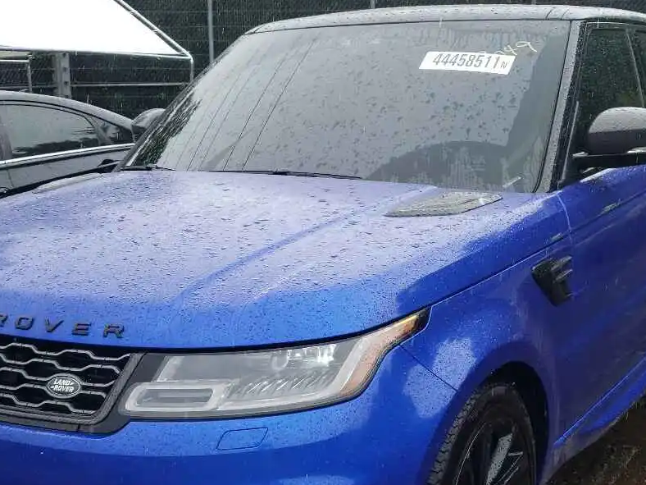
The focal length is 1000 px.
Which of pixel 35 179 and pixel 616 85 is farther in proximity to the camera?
pixel 35 179

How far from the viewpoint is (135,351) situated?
2179 mm

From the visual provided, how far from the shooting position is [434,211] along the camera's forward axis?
2832 millimetres

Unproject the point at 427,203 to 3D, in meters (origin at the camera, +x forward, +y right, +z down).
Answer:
(2.93, 0.31, -0.11)

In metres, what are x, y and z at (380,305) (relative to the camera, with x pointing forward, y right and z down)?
(2.27, 0.13, 0.14)

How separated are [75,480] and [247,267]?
2.10ft

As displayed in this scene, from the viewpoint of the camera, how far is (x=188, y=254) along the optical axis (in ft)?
8.24

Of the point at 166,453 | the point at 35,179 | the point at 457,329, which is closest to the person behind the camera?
the point at 166,453

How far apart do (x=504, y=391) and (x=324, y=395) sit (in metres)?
0.69

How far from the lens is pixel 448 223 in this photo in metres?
2.71

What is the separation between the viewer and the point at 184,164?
367 centimetres

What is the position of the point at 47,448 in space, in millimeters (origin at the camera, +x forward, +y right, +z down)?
(2142, -597, 447)

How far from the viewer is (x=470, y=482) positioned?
8.44ft

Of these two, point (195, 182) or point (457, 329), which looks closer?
point (457, 329)

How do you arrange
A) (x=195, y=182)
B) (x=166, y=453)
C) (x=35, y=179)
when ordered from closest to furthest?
1. (x=166, y=453)
2. (x=195, y=182)
3. (x=35, y=179)

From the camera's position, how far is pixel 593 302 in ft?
10.7

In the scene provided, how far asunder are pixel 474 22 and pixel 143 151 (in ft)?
4.37

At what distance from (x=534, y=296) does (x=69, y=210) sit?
1408 millimetres

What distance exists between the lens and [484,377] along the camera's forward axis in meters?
2.53

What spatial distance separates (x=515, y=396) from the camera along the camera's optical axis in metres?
2.73

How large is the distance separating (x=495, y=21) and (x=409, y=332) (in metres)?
1.74

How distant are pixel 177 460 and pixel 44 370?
39cm
